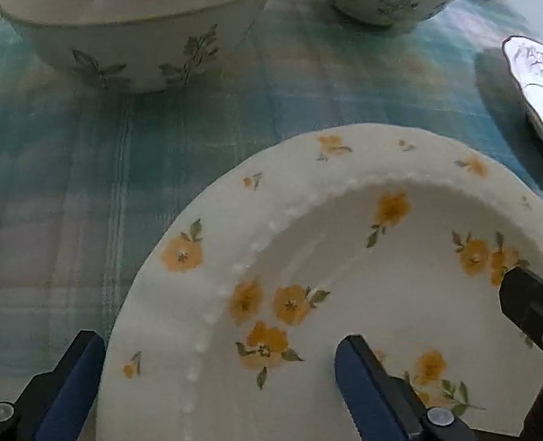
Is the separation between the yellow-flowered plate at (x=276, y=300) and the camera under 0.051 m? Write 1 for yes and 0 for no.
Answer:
0
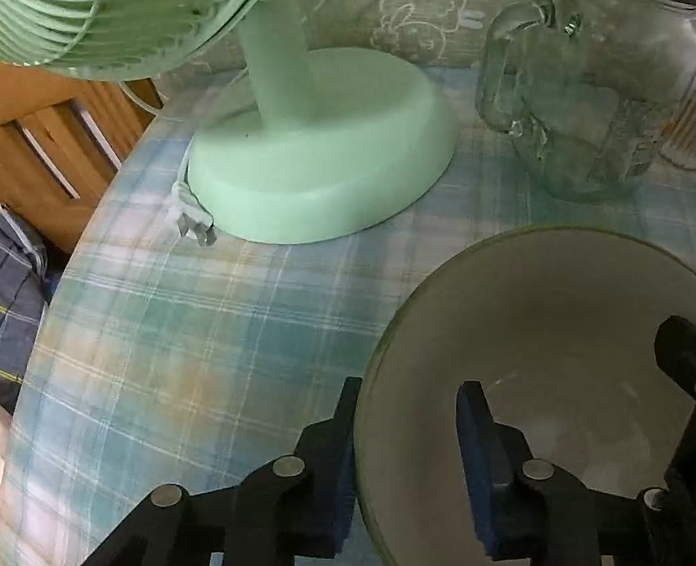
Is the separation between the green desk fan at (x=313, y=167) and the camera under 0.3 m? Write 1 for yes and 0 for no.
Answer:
1
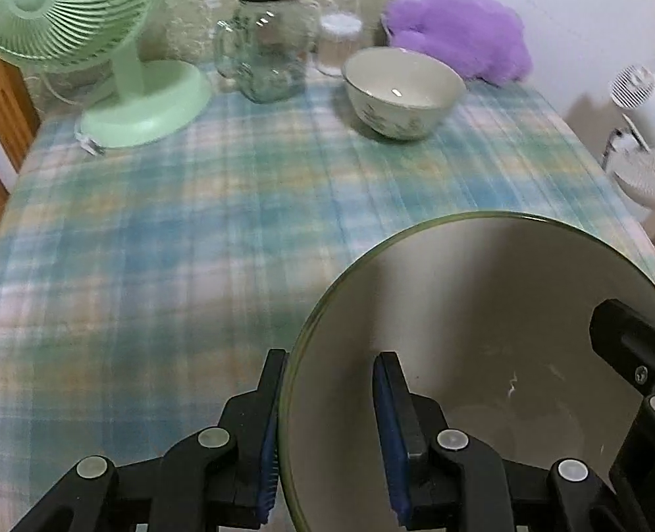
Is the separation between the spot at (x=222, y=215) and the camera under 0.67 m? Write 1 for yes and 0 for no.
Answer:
1
